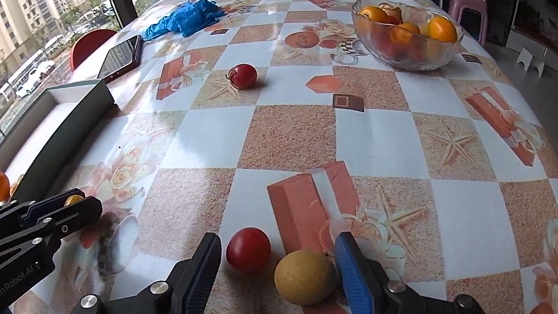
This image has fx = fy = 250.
To grasp the red fruit at (250, 249), what opening width is needed? In millimetres, please. Spell it out.
Twenty millimetres
Please compare the red fruit at (250, 249) and the large orange mandarin at (441, 30) and say which is nearer to the camera.
The red fruit
Is it the tan round fruit at (304, 277) or the pink stool at (462, 10) that's farther from the camera?
The pink stool
